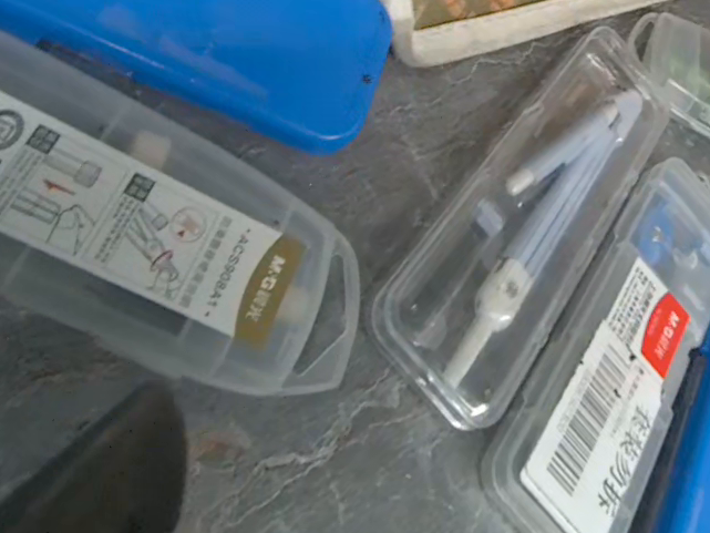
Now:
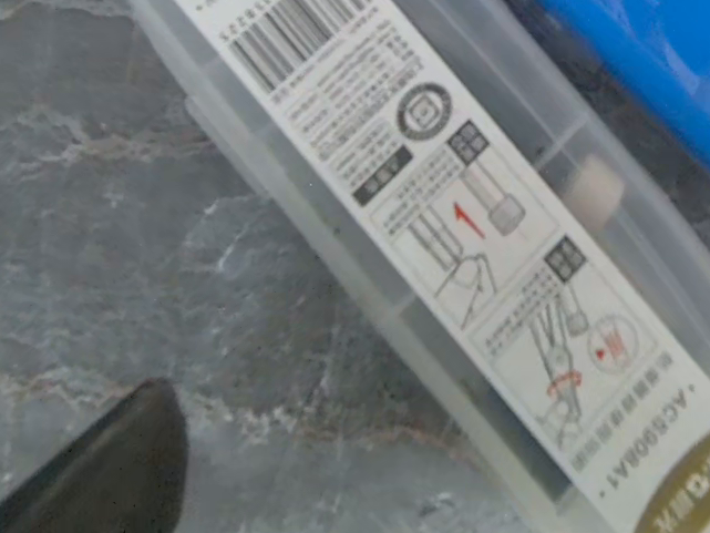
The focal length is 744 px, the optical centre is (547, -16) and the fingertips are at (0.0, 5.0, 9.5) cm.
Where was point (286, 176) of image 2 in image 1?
out of view
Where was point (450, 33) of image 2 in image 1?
[7, 76]
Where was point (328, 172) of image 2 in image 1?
out of view
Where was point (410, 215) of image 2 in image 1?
[10, 198]
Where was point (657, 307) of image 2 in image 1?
[212, 194]
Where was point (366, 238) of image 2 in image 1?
out of view
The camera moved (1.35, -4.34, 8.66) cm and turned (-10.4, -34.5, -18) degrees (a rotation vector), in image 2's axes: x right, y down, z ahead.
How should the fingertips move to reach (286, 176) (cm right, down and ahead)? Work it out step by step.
In image 1: out of view, so can't triangulate
Estimated depth ≈ 11.1 cm
Right of the camera ≈ -3.9 cm
Down from the camera ≈ 2.7 cm
From the fingertips = (right, down, depth) - fingertips = (-3.9, 2.7, 11.1) - (0.0, 5.0, 9.5) = (-3.9, -2.3, 1.6) cm
Between the fingers? no
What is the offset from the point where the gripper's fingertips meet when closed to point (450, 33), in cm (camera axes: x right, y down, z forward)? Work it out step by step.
In image 1: (7, 76)
Lens distortion: small
Corrected for the turn = (7, 76) rotated by (10.4, 34.5, 18) degrees = (539, -142)
Disparity in y = -142 - 33 = -175 px
Pixels from centre = -142 - (-16) = -126 px
Depth = (focal length * move down - pixels from centre * move ahead) / disparity = (744 * (-4.34) - (-126) * 8.66) / (-175) = (-3228.96 - (-1091.16)) / (-175) = -2137.8 / (-175) = 12.2 cm
Right of the camera = (x - centre x) * depth / focal length = (450 - 547) * 12.2 / 744 = -1.6 cm
Down from the camera = (y - centre y) * depth / focal length = (33 - (-16)) * 12.2 / 744 = 0.8 cm
From the fingertips = (right, down, depth) - fingertips = (-1.6, 0.8, 12.2) - (0.0, 5.0, 9.5) = (-1.6, -4.2, 2.7) cm
Between the fingers? no
